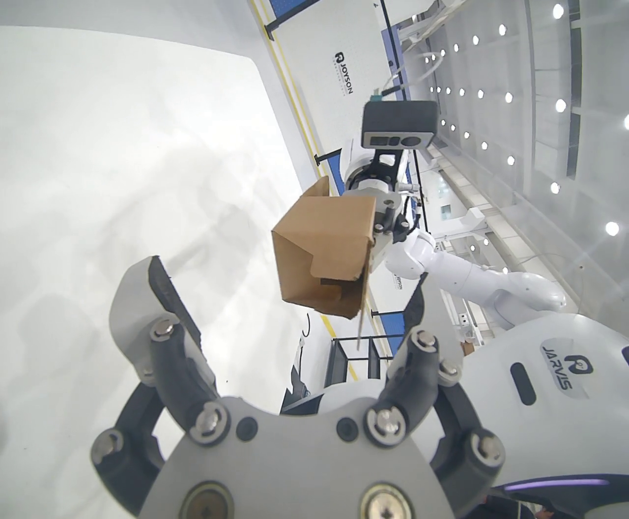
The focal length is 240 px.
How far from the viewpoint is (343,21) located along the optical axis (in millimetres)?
2186

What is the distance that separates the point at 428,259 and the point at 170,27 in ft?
5.587

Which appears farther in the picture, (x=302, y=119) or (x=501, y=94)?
(x=501, y=94)

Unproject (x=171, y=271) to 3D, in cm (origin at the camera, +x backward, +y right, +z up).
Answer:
(-27.7, -15.4, -0.9)

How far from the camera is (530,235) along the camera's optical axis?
4.316 m

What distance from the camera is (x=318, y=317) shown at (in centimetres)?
218.1

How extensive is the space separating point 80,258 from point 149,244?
6.9 cm

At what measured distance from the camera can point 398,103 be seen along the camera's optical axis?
0.205 metres

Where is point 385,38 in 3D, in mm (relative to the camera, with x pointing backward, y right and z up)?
(-2204, 842, 2249)

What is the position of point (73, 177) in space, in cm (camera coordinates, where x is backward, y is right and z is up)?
(-19.6, -20.2, 7.7)

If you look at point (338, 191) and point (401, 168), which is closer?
point (401, 168)

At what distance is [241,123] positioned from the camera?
0.470 m

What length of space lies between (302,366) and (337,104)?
9.134 feet

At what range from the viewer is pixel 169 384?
6.6cm

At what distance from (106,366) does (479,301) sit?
67.9 centimetres

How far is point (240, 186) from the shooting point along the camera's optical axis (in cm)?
43.7

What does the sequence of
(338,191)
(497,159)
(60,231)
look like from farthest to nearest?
(497,159) > (338,191) > (60,231)

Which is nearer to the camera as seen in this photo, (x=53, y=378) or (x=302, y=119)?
(x=53, y=378)

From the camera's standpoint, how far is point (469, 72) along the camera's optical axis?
15.444 feet

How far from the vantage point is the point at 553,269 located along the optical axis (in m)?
3.923

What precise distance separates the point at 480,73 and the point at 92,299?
22.832ft

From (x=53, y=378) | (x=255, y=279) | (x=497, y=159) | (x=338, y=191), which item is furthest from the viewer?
(x=497, y=159)

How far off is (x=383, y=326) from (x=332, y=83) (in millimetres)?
3456
